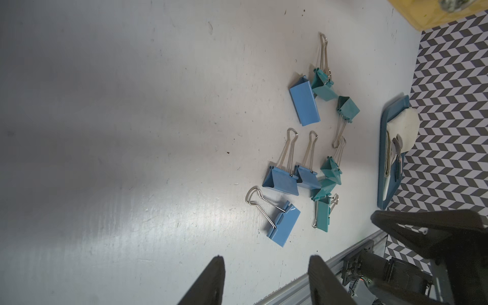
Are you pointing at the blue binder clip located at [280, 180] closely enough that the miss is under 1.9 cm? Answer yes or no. no
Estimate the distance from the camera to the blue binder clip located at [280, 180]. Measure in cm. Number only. 21
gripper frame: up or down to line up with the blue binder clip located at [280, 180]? down
